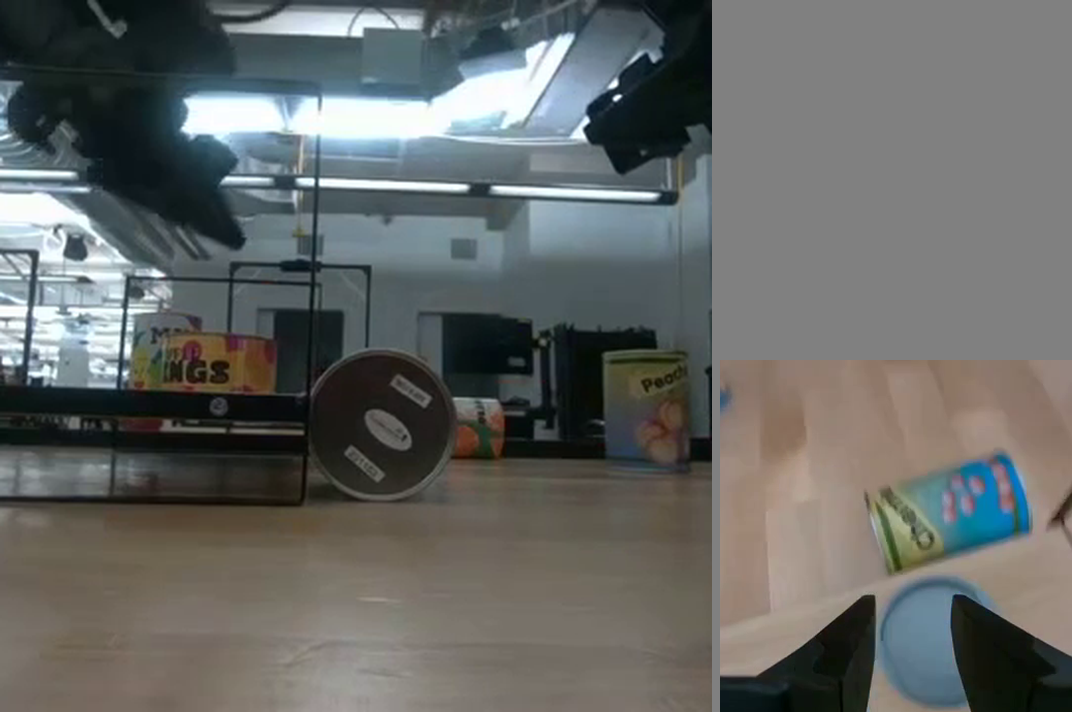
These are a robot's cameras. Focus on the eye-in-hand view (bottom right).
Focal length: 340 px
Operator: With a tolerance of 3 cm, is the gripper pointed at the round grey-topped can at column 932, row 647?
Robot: No
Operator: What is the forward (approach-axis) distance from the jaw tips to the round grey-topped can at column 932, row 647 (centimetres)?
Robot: Approximately 4.6 cm
